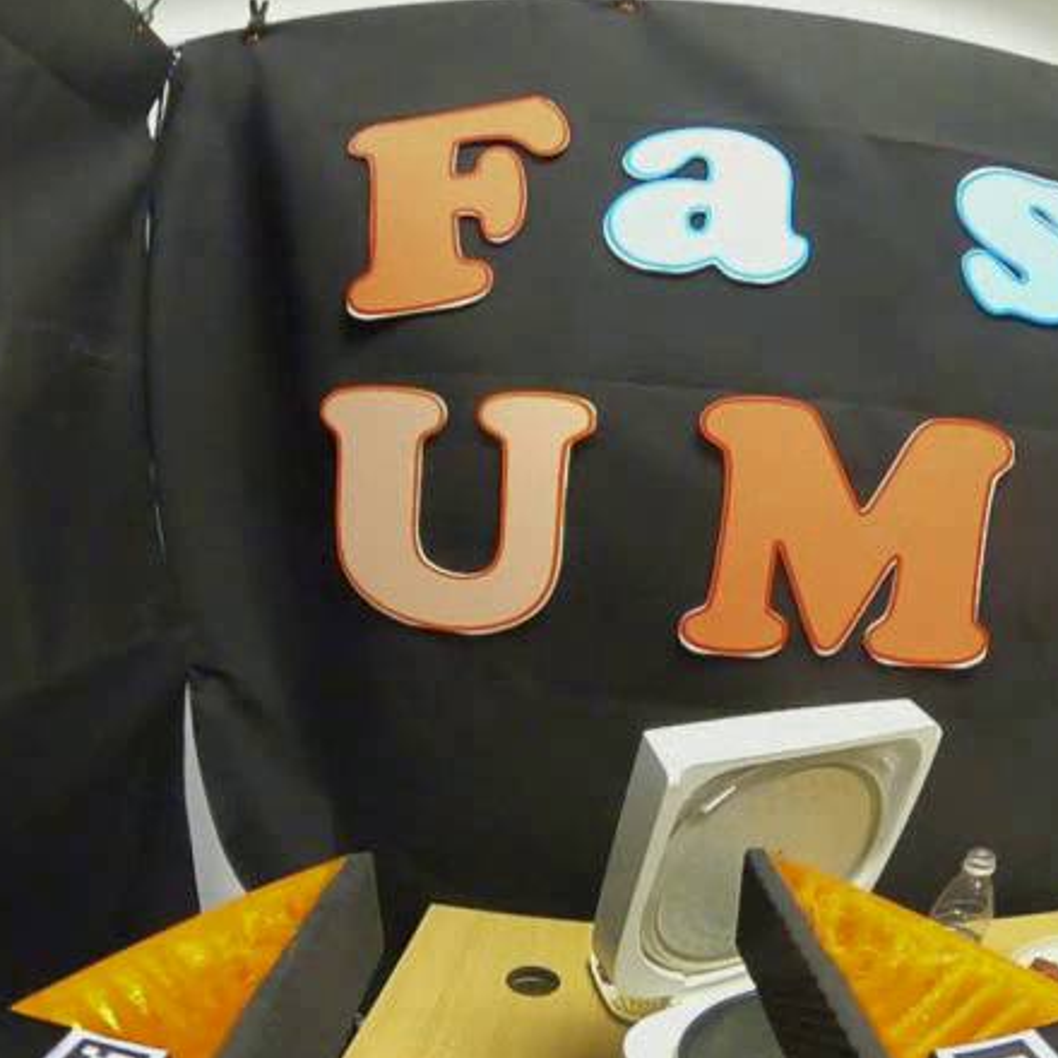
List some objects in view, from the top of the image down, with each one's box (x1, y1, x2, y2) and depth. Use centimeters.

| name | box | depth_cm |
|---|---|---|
| orange letter | [346, 94, 570, 320] | 80.9 |
| blue letter | [604, 127, 808, 284] | 75.8 |
| orange letter | [320, 387, 596, 635] | 84.3 |
| orange letter | [678, 397, 1015, 668] | 76.7 |
| clear plastic bottle | [928, 846, 995, 943] | 54.7 |

